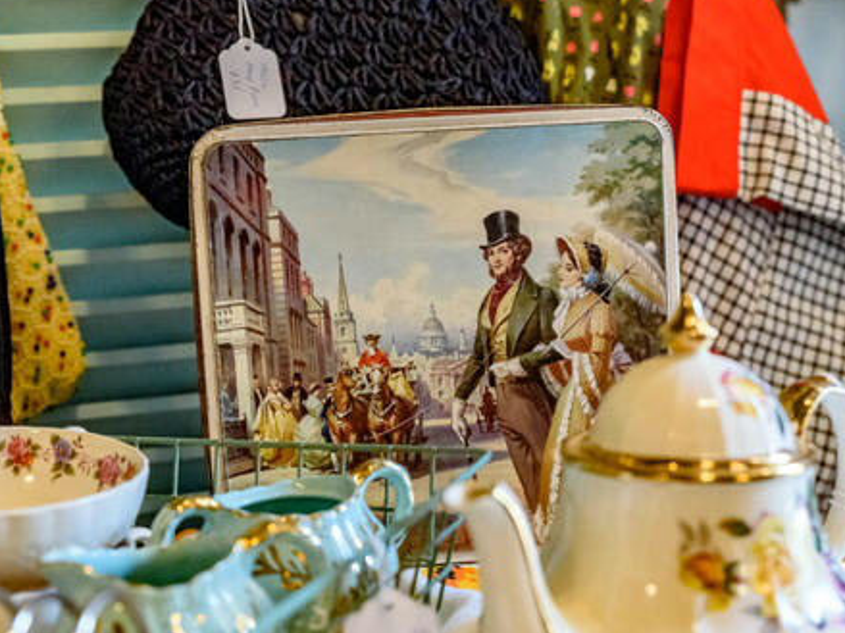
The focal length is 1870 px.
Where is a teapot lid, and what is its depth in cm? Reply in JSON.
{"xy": [691, 414], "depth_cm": 88.1}
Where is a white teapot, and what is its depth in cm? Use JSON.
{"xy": [688, 564], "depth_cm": 87.0}
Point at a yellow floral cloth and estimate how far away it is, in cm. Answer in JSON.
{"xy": [24, 247], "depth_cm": 128.7}
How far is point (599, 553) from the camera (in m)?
0.895
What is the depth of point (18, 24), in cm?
139.8
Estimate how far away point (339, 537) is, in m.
0.936
